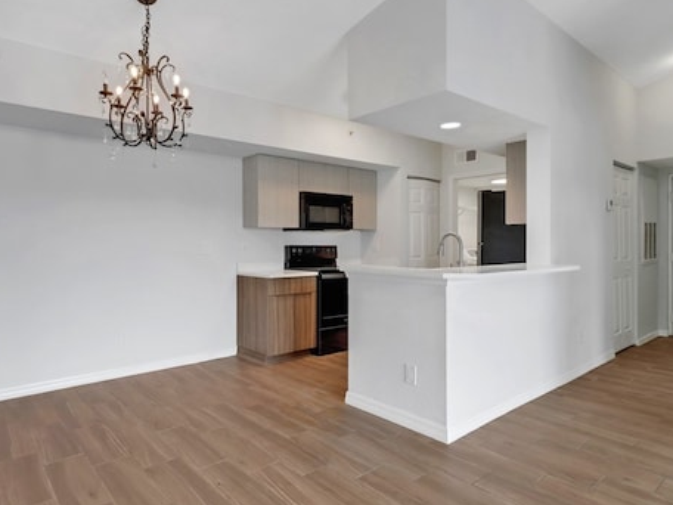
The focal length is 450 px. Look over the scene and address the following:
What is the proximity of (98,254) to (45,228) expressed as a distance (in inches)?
18.7

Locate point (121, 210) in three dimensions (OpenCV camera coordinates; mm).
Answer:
(-2003, -388, 4119)

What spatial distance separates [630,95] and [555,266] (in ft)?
9.26

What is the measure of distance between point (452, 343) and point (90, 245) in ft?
10.5

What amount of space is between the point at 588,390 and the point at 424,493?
2.29 m

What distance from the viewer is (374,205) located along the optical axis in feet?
19.5

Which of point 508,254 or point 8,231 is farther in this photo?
point 508,254

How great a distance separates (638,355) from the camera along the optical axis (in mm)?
5023

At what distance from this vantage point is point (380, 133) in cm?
557

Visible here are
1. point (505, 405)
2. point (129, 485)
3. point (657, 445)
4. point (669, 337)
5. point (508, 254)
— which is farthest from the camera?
point (508, 254)

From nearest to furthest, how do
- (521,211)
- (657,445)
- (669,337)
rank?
(657,445), (521,211), (669,337)

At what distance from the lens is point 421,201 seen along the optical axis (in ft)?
20.6

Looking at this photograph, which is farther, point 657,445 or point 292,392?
point 292,392

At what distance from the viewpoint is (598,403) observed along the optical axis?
11.4 ft

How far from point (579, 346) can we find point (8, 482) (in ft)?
14.5

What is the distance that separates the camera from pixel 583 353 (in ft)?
14.1

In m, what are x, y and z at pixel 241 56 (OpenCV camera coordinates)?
(-0.78, -1.58, 3.69)

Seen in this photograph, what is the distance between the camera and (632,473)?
2430 mm

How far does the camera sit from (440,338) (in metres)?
2.81

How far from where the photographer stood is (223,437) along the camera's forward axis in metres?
2.78

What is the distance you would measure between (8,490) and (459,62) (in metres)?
3.45

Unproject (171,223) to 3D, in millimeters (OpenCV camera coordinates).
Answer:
(-1654, -285, 4454)

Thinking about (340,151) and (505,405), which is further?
(340,151)
